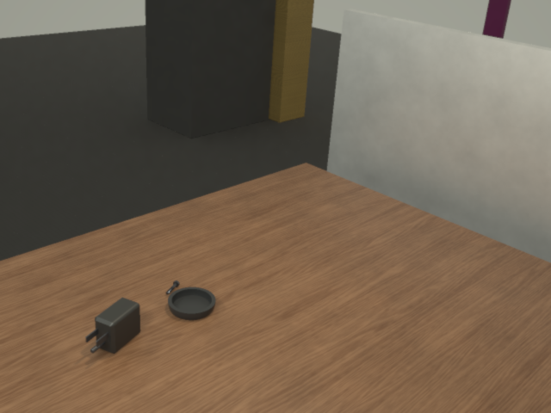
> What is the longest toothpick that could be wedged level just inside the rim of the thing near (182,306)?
roughly 4.5 centimetres
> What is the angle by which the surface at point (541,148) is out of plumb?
roughly 0 deg
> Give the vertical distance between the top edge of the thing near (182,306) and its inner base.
roughly 0.8 centimetres
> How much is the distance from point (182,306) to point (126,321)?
roughly 8.9 centimetres
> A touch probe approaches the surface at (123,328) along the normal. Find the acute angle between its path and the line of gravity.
roughly 90 deg
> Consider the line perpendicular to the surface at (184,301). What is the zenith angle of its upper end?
roughly 1 deg
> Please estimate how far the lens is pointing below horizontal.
roughly 25 deg
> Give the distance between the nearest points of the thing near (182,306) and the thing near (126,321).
roughly 4.3 centimetres
